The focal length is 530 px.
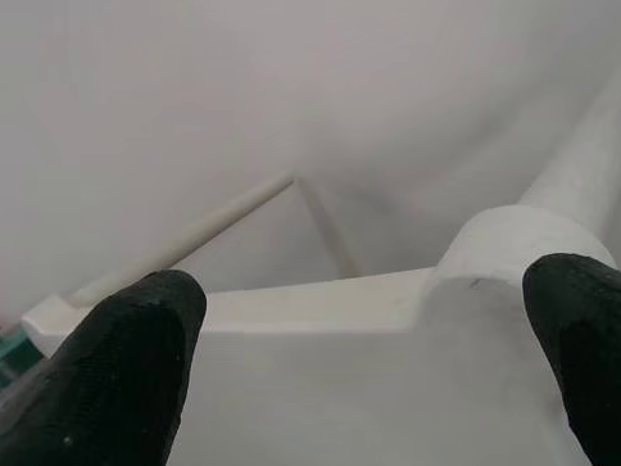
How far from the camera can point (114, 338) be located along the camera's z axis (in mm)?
72

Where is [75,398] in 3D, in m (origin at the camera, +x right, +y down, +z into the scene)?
(-0.028, 0.020, 0.064)

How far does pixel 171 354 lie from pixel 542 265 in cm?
6.7

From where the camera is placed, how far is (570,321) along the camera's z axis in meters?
0.08

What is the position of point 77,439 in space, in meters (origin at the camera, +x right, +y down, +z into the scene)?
(-0.027, 0.024, 0.061)

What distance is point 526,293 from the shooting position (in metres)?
0.10

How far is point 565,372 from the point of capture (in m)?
0.08

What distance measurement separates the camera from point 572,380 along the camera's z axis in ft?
0.26

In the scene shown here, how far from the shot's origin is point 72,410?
0.06m

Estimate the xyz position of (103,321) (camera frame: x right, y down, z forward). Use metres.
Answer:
(-0.029, 0.012, 0.075)

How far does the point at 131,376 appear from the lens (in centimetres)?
7.1

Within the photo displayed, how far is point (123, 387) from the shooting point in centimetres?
6.9

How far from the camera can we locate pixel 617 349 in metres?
0.07
